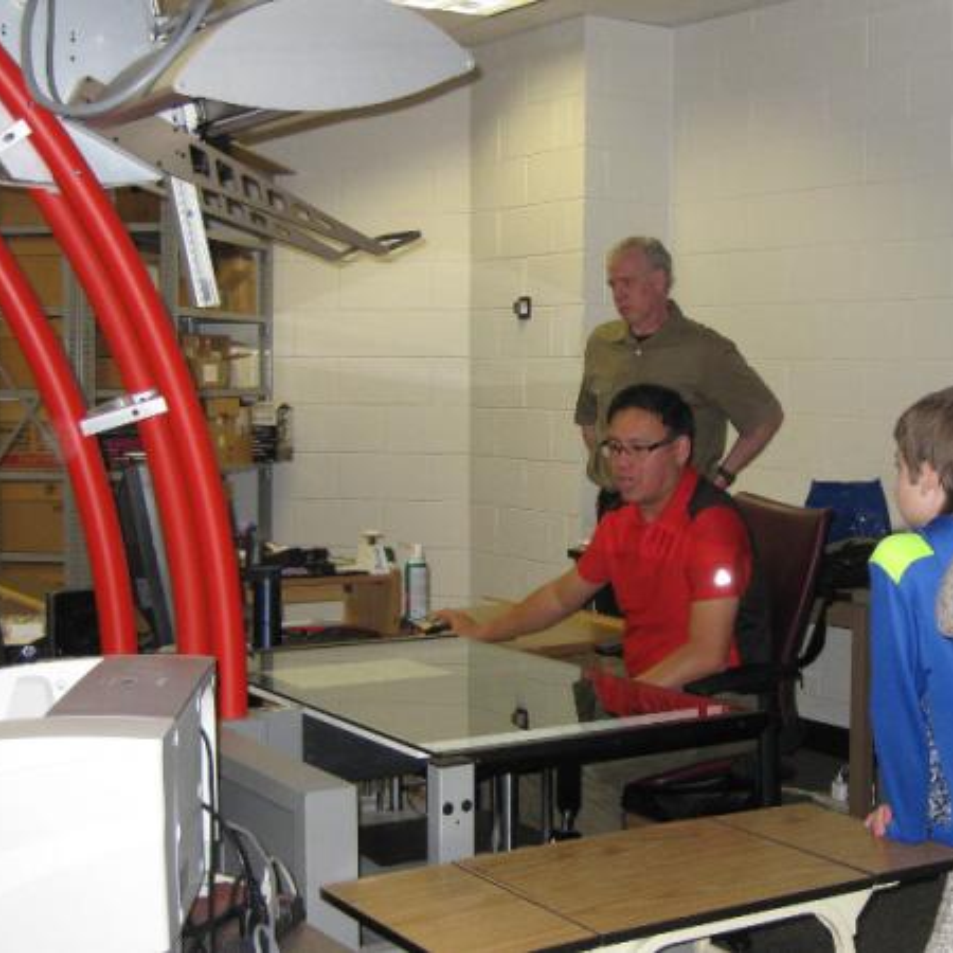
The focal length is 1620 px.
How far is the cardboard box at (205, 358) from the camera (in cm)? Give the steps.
Edges: (205, 334), (205, 389)
Physical span: about 21.2 cm
Apparent span = 389 - 334 = 55 px
Depth = focal length * physical span / apparent span = 1620 * 21.2 / 55 = 624.4 cm
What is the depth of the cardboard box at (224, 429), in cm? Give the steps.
Edges: (223, 396), (238, 469)
Physical span: about 28.7 cm
Apparent span = sqrt((238 - 223)^2 + (469 - 396)^2) = 75 px
Depth = focal length * physical span / apparent span = 1620 * 28.7 / 75 = 619.9 cm
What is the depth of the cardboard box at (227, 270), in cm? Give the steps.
Edges: (180, 281), (261, 281)
Physical span: about 33.6 cm
Apparent span = 261 - 180 = 81 px
Depth = focal length * physical span / apparent span = 1620 * 33.6 / 81 = 672.0 cm
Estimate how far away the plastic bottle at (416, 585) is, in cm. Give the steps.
Edges: (415, 543), (417, 626)
Physical span: about 21.8 cm
Apparent span = sqrt((417 - 415)^2 + (626 - 543)^2) = 83 px
Depth = focal length * physical span / apparent span = 1620 * 21.8 / 83 = 425.5 cm
